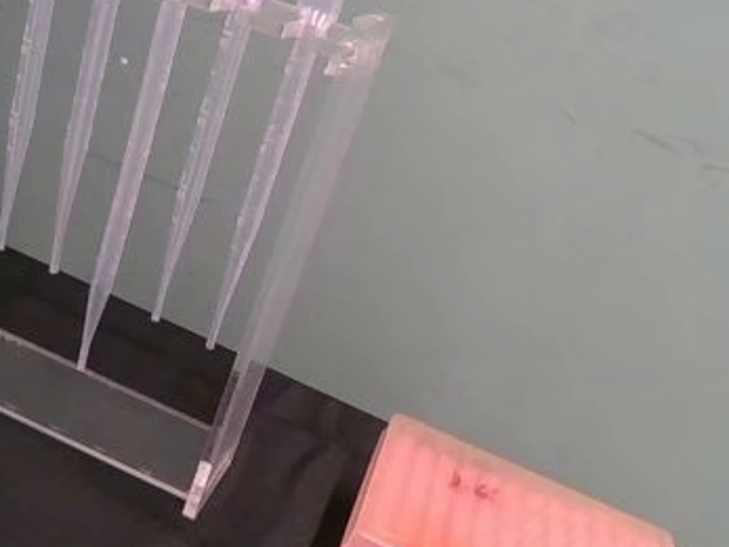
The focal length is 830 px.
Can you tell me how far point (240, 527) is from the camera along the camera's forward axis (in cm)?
32.1

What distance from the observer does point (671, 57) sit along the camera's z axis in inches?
24.65

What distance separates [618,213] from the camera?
0.672m

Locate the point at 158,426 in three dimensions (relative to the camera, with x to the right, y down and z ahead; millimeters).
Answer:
(-90, 67, 352)

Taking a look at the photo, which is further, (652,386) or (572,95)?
(652,386)

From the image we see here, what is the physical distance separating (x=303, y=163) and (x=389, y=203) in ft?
1.366

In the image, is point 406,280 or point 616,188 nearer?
point 616,188

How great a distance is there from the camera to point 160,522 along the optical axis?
0.306m

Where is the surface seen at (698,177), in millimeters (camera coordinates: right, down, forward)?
(244, -69, 652)

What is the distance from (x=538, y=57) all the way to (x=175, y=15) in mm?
417

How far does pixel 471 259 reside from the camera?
0.709m

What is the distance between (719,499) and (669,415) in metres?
0.095

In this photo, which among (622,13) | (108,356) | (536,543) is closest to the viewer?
(536,543)

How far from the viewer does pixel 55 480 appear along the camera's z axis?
0.995ft

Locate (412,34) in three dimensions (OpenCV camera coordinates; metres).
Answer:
(0.035, -0.181, 0.654)

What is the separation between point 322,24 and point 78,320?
21.6 centimetres

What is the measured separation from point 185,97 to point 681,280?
431 millimetres

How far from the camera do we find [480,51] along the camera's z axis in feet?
2.128

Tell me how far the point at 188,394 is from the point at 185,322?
0.419 metres

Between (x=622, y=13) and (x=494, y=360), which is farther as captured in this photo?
(x=494, y=360)

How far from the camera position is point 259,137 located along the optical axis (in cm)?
71.3

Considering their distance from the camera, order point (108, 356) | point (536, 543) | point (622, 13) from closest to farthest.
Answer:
point (536, 543) < point (108, 356) < point (622, 13)

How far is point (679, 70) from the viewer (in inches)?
24.73
